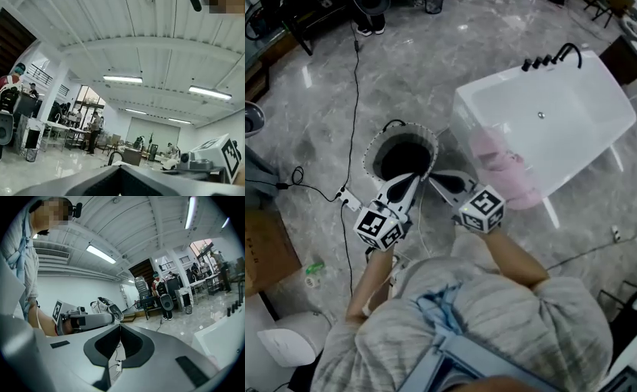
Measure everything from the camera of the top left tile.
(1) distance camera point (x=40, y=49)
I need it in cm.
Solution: That's 221.3 centimeters.
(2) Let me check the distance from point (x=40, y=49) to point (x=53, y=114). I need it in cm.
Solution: Around 206.7 centimeters.
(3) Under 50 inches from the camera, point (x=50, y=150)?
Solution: No
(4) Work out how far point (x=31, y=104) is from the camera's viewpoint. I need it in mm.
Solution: Somewhere near 2187 millimeters.
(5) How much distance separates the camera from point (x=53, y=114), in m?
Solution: Maybe 3.021 meters.
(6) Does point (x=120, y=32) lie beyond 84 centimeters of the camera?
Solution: Yes
